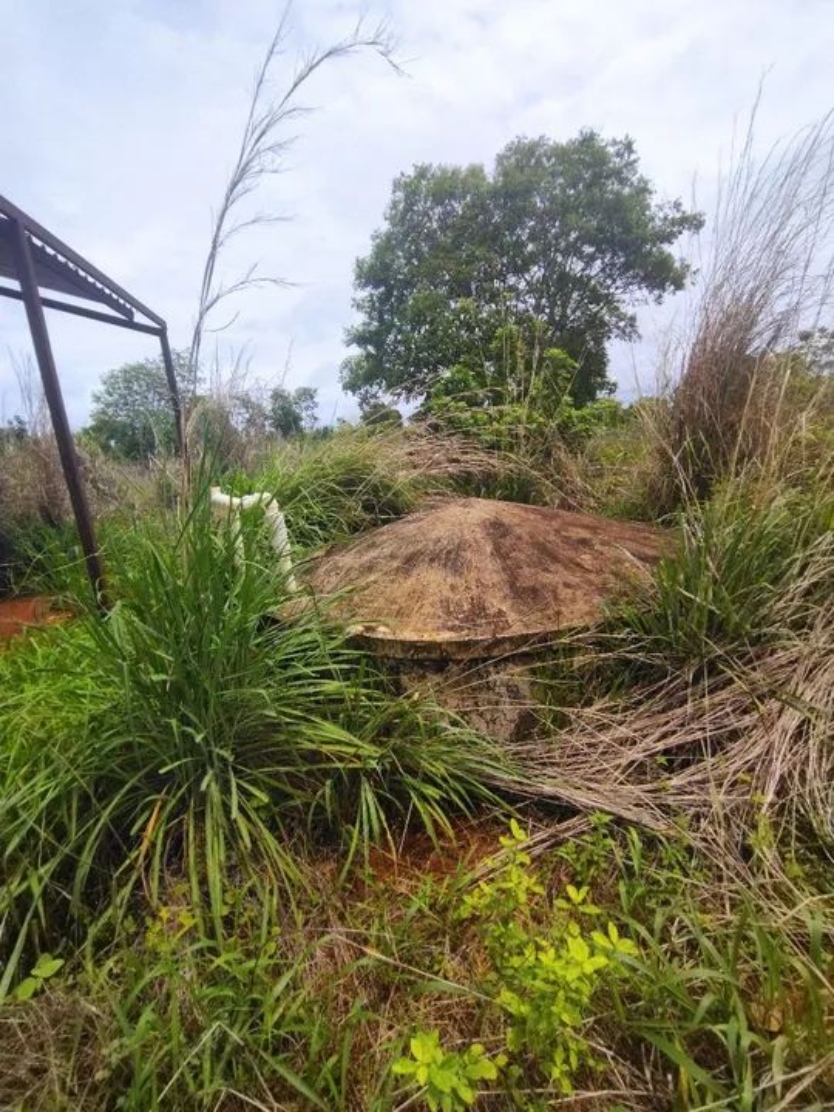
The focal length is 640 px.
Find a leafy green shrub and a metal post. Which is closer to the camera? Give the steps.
Leafy green shrub: at (527, 983), depth ~ 144.1 cm
Metal post: at (59, 411), depth ~ 344.5 cm
Comparison: 144.1 < 344.5
Closer to the camera: leafy green shrub
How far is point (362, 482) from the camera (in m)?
4.23
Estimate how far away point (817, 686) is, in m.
2.19
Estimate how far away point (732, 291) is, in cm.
348.9
